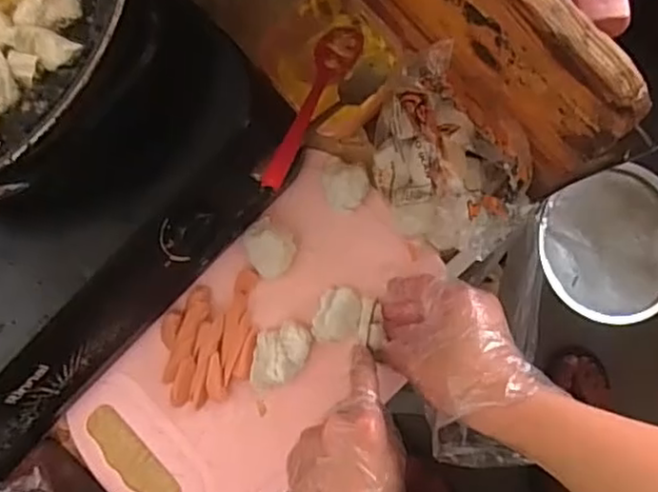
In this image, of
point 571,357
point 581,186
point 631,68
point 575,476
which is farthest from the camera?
point 571,357

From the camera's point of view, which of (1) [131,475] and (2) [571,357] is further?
(2) [571,357]

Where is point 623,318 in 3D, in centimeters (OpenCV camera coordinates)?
(21.5, 5.3, 48.5)

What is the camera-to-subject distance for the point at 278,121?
535 millimetres

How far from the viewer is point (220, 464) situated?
0.561 m

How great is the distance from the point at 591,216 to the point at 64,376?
16.96 inches

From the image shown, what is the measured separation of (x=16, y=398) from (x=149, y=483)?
0.136 m

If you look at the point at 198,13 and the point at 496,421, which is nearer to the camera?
the point at 496,421

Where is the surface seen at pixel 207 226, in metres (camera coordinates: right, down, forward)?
(-0.091, -0.015, 0.501)

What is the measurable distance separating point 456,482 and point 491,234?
735mm

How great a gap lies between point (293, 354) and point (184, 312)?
10.0cm

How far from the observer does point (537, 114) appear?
405 millimetres

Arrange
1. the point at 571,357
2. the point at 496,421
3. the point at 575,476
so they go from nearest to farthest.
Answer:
the point at 575,476, the point at 496,421, the point at 571,357

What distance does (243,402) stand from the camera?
22.09 inches

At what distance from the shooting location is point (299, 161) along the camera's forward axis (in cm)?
57.2

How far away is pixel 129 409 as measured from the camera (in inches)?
22.73

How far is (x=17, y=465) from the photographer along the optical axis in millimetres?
565

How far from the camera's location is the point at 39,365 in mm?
515

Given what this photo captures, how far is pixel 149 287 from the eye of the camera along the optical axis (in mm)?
541

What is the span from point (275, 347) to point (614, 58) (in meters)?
0.344

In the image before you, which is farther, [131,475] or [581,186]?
[131,475]

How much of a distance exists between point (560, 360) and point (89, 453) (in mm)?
939

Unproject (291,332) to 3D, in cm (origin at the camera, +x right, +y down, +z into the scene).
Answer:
(-3.1, 7.2, 55.0)
